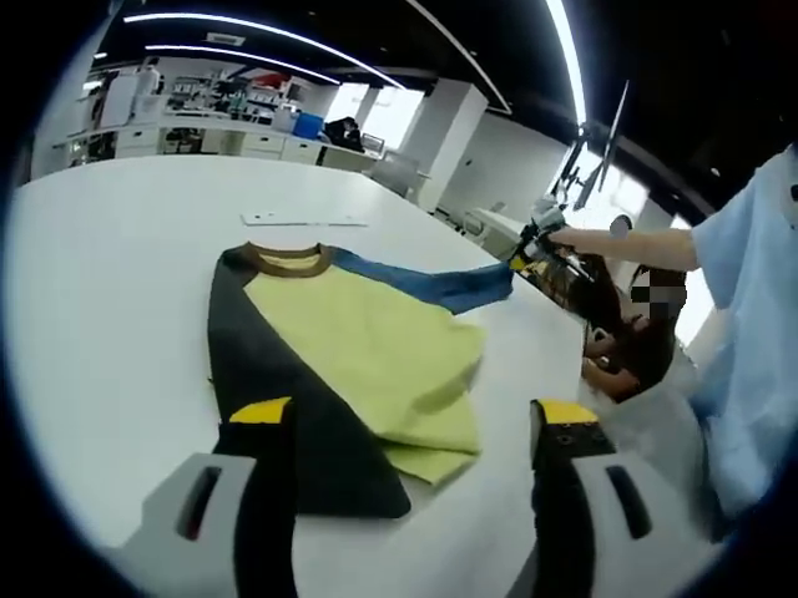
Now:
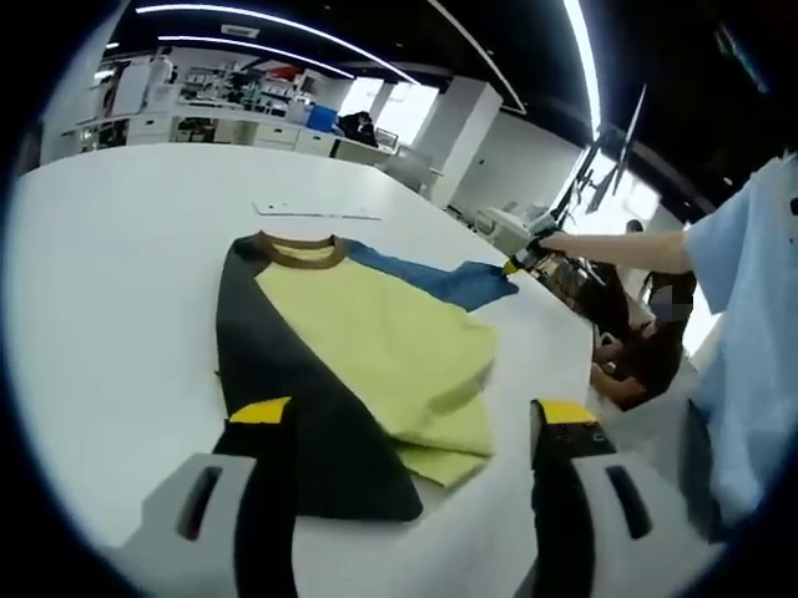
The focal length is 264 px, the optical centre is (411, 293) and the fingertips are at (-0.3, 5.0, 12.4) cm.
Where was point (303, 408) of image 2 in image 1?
[299, 408]
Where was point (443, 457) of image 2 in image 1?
[431, 456]
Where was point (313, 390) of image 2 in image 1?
[301, 394]
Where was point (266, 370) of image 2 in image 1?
[256, 376]
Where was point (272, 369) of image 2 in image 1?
[262, 374]
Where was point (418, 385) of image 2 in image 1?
[402, 386]
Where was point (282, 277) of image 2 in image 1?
[269, 286]
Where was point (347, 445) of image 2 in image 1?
[335, 445]
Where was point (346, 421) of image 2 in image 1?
[336, 422]
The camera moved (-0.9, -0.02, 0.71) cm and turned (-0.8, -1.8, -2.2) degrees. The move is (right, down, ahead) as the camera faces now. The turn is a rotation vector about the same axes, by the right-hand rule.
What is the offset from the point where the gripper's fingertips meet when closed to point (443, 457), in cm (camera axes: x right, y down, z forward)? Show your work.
Same point in image 1: (431, 456)
Lens distortion: too large to triangulate
Depth by eye ≈ 17.2 cm
Right of the camera ≈ 2.5 cm
Down from the camera ≈ 12.6 cm
From the fingertips = (right, down, depth) - fingertips = (2.5, 12.6, 17.2) - (-0.3, 5.0, 12.4) = (2.8, 7.6, 4.8) cm
Between the fingers? no
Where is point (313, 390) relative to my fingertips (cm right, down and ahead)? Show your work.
Same point in image 1: (301, 394)
Lens distortion: too large to triangulate
Depth by eye ≈ 15.6 cm
Right of the camera ≈ -6.4 cm
Down from the camera ≈ 6.4 cm
From the fingertips = (right, down, depth) - fingertips = (-6.4, 6.4, 15.6) - (-0.3, 5.0, 12.4) = (-6.1, 1.4, 3.2) cm
Between the fingers? no
